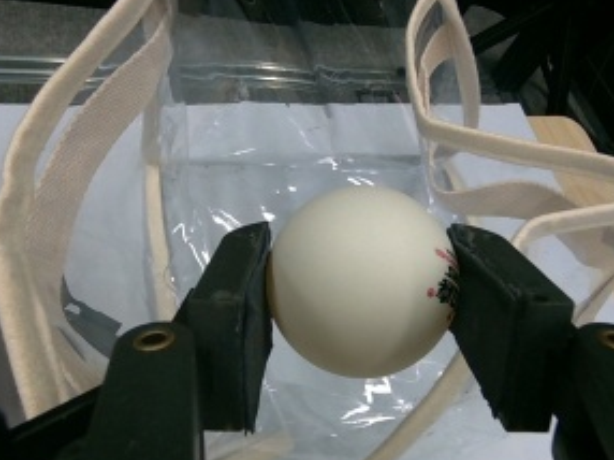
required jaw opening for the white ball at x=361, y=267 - 36 millimeters
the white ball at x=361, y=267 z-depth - 84 millimeters
